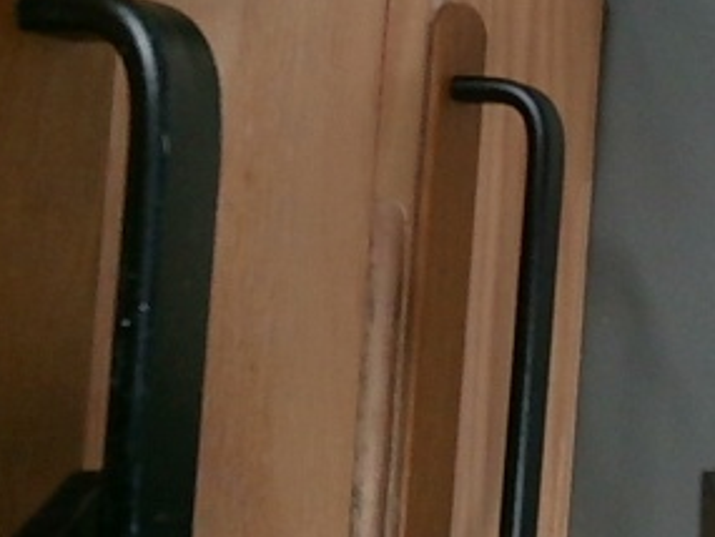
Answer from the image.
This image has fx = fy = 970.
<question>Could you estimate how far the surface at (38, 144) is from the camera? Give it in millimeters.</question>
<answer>Estimated at 155 mm.</answer>
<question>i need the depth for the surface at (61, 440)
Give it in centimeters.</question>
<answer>Roughly 16.6 cm.</answer>
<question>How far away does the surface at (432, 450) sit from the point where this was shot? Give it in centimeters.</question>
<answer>The camera is 28.5 cm from the surface at (432, 450).</answer>
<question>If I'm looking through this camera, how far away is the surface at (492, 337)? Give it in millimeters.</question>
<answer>Somewhere near 310 mm.</answer>
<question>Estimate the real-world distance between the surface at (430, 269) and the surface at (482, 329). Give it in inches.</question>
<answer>About 1.6 in apart.</answer>
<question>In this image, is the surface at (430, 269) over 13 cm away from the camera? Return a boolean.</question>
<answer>true</answer>
